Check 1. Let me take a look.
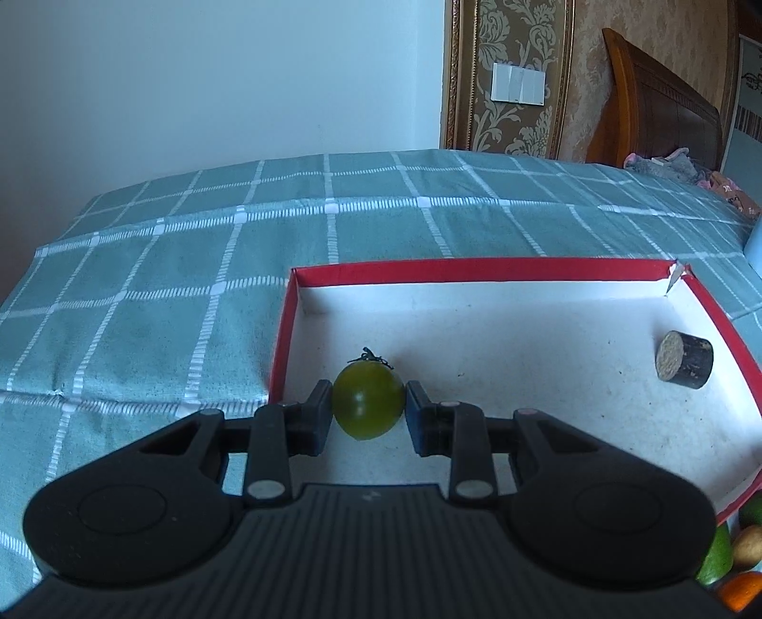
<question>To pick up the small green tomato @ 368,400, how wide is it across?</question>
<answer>~0.031 meters.</answer>
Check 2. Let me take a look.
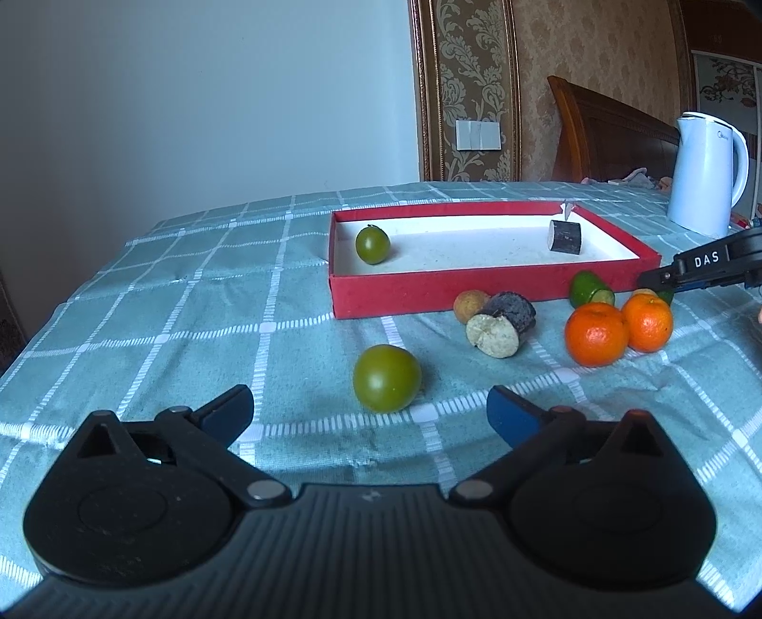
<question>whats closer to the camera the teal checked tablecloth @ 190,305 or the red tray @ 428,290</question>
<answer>The red tray.</answer>
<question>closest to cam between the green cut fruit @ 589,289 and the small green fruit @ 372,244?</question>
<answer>The green cut fruit.</answer>
